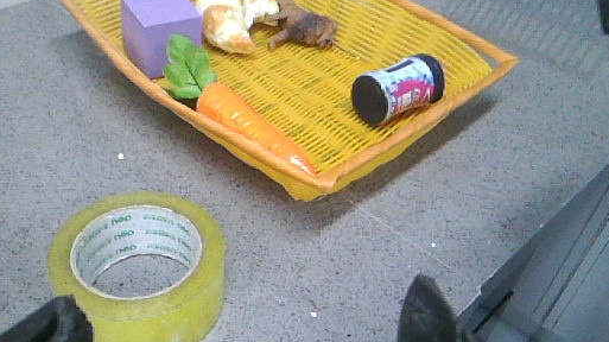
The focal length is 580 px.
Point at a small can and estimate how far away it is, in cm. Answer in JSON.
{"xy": [384, 93], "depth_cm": 51.4}
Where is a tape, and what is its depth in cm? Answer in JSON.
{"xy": [139, 330], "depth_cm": 34.1}
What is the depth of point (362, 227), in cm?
46.0
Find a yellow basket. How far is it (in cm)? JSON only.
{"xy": [297, 84], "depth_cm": 59.5}
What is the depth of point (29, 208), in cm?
46.3
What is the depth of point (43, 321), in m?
0.096
